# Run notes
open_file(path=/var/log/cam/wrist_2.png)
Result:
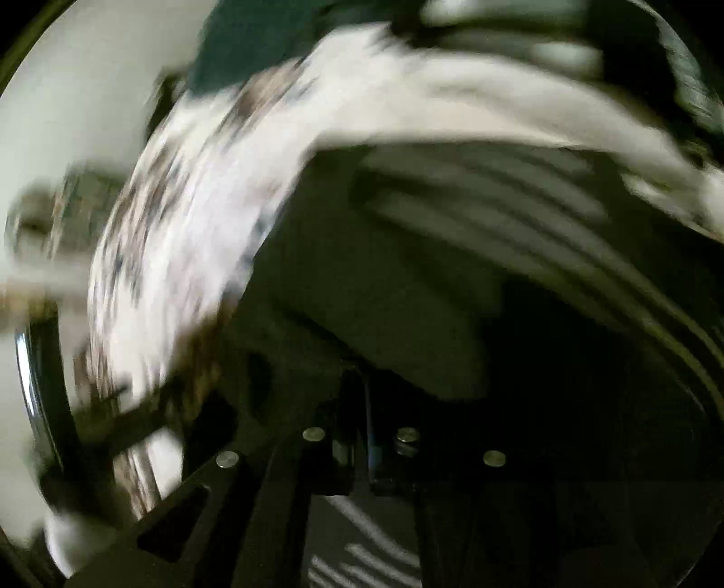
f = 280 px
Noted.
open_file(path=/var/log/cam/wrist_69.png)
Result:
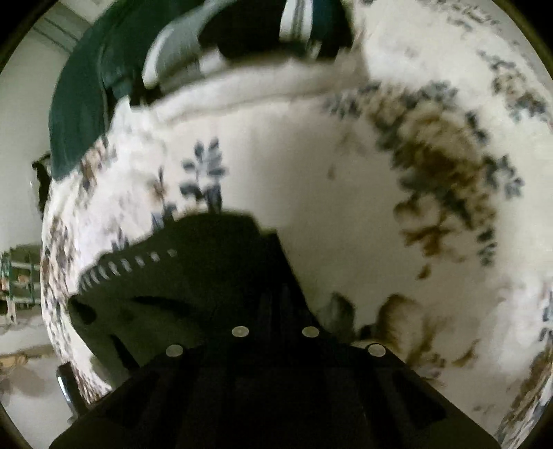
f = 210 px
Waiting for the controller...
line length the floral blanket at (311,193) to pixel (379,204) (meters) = 0.057
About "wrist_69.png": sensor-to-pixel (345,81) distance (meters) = 0.175
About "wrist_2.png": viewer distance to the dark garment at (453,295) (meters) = 0.133
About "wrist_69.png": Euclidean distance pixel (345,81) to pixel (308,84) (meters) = 0.040
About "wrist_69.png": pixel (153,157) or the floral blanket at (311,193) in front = floral blanket at (311,193)
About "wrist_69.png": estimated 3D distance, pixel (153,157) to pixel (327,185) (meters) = 0.230
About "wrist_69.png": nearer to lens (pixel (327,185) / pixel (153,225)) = pixel (327,185)
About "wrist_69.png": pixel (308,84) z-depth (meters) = 0.187
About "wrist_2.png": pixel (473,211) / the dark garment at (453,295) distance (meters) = 0.049
